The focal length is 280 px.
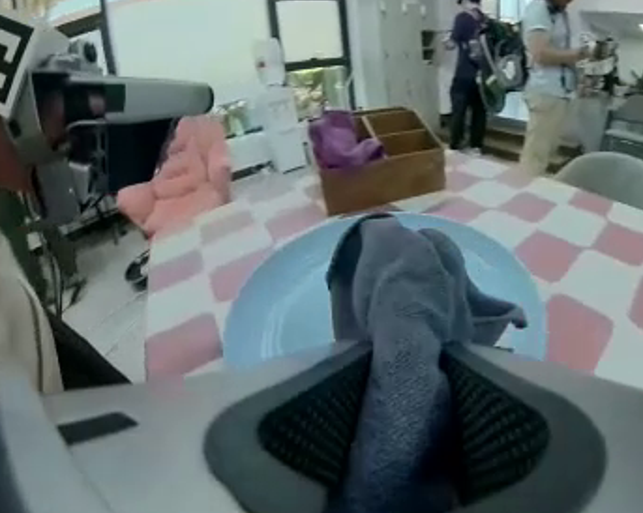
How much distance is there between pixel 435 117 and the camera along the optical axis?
10.326 ft

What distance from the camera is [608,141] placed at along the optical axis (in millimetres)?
1568

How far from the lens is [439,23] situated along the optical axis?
268.7cm

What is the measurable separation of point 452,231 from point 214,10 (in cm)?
362.0

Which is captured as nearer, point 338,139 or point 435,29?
point 338,139

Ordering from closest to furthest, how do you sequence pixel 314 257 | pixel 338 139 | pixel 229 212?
pixel 314 257, pixel 338 139, pixel 229 212

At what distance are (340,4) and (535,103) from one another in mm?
2966

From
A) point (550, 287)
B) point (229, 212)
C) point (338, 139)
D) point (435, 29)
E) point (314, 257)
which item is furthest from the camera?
point (435, 29)

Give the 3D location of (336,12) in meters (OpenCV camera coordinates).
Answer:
(-0.017, -2.947, 2.749)

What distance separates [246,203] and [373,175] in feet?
0.79

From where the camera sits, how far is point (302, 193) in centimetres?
49.6

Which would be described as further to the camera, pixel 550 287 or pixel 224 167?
pixel 224 167

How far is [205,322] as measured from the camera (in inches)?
11.42

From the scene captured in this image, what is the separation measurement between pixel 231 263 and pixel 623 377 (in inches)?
16.05

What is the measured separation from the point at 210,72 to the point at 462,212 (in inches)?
134.06

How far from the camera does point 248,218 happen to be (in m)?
0.46

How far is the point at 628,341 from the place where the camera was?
0.464 ft

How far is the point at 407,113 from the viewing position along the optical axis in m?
0.43

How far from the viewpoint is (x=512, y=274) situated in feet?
0.68

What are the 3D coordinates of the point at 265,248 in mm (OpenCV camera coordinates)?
(-72, -10, 379)

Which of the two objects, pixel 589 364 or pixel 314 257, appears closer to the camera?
pixel 589 364

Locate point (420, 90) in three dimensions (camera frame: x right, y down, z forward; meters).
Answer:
(1.107, -1.998, 2.880)

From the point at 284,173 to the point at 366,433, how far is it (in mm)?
3079
